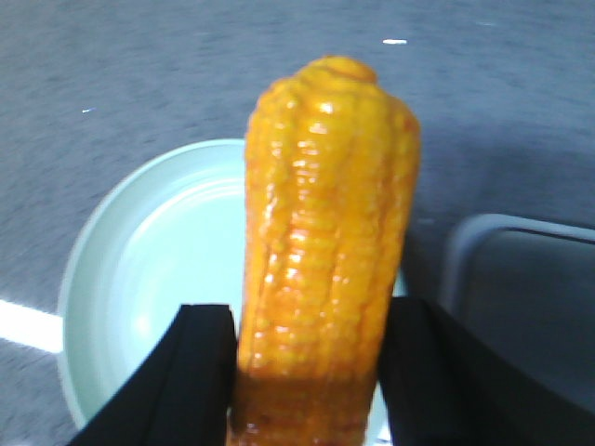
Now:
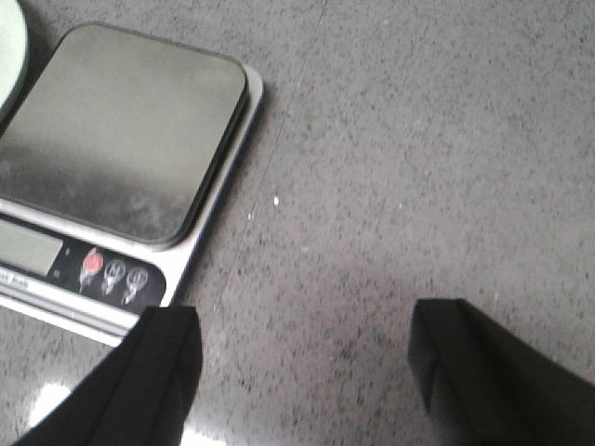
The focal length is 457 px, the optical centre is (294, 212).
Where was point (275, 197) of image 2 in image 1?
out of view
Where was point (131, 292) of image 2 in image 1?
out of view
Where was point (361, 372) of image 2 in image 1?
out of view
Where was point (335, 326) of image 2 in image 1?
out of view
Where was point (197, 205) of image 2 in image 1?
out of view
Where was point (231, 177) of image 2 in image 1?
out of view
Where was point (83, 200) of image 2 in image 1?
out of view
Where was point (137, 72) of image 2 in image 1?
out of view
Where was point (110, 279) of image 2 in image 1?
out of view
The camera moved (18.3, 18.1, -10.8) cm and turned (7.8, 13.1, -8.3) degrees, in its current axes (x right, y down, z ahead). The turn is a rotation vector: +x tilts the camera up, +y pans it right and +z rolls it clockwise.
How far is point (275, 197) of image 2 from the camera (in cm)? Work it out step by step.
Match in image 1: out of view, so can't triangulate
Depth ~ 31.2 cm
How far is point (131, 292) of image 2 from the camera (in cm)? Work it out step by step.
Match in image 1: out of view, so can't triangulate
Depth ~ 26.8 cm
